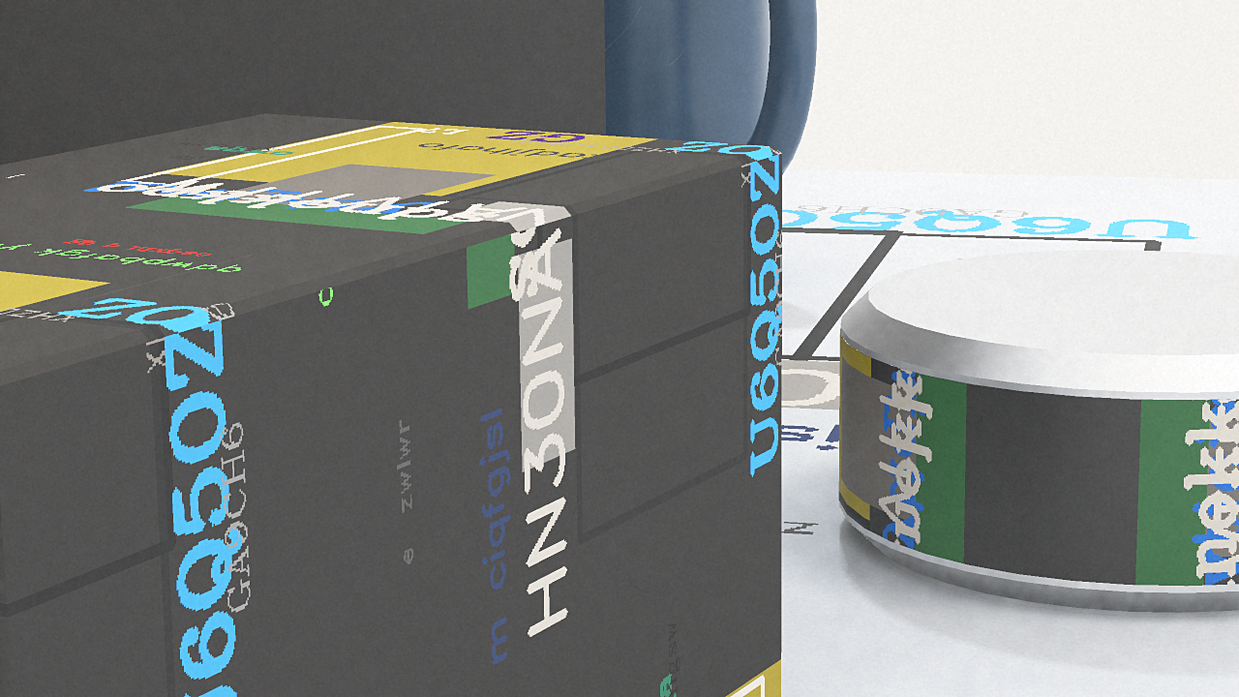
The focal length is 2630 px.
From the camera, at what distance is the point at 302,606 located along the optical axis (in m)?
0.21

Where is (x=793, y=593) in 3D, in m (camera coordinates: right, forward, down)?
(0.024, 0.360, 0.034)

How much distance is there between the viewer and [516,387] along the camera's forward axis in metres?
0.23

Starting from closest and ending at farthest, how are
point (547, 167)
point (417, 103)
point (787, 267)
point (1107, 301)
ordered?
point (547, 167), point (1107, 301), point (417, 103), point (787, 267)

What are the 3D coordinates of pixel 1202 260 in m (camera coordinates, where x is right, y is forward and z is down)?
(0.090, 0.407, -0.014)

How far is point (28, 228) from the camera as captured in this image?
9.09 inches

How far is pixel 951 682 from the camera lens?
12.76 inches

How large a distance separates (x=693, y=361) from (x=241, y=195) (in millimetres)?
48

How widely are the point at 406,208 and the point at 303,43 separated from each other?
0.600 ft

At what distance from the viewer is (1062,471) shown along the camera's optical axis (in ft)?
1.13

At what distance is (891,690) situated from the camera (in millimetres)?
322

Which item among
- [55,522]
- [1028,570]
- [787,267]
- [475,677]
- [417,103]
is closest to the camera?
[55,522]

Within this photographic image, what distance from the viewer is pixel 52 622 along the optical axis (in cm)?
18.2

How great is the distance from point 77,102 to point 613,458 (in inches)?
5.46

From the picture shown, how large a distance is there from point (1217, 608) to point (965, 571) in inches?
1.32

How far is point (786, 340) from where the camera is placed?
519mm

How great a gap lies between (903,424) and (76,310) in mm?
183

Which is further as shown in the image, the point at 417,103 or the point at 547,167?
the point at 417,103

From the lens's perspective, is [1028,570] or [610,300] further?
[1028,570]

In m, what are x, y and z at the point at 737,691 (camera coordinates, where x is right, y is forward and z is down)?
(0.012, 0.279, 0.036)

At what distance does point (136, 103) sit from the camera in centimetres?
37.3

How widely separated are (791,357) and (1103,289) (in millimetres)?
125

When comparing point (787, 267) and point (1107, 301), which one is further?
point (787, 267)
